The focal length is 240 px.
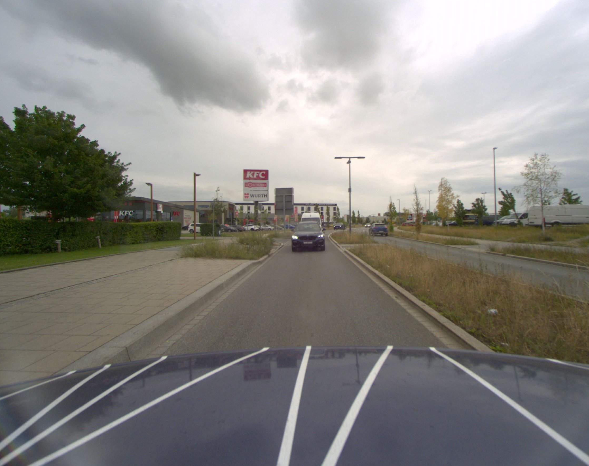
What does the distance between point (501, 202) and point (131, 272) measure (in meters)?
33.7

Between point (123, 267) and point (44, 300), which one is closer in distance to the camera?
point (44, 300)

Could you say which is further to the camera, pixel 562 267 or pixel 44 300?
pixel 562 267

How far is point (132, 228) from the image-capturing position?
1603 cm

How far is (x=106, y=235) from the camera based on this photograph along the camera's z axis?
45.6 feet

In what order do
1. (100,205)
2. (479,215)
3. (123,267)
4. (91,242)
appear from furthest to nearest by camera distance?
(479,215) → (91,242) → (100,205) → (123,267)

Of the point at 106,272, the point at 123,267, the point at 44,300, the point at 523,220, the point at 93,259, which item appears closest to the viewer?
the point at 44,300

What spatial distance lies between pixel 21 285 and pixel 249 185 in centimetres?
7691

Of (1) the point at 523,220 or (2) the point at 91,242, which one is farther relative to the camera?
(1) the point at 523,220

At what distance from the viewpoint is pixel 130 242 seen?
15.8 meters

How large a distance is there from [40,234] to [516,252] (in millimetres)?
21400

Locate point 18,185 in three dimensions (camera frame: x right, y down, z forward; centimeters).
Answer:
(-1029, -178, 968)

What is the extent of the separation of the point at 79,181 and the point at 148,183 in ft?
62.4

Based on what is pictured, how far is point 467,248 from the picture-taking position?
14.3 metres

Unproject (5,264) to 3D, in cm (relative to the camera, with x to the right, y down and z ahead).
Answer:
(-928, 101, 846)

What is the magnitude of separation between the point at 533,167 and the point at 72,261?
94.3 ft

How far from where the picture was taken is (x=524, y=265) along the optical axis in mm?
8920

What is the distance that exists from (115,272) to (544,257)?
51.3 feet

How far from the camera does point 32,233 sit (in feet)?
34.1

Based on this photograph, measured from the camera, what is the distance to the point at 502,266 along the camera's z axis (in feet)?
28.3

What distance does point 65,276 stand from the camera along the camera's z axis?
7063 millimetres

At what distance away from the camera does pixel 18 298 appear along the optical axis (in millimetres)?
5167

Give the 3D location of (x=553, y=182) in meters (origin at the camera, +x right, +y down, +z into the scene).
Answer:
(19.65, -3.82, 16.82)
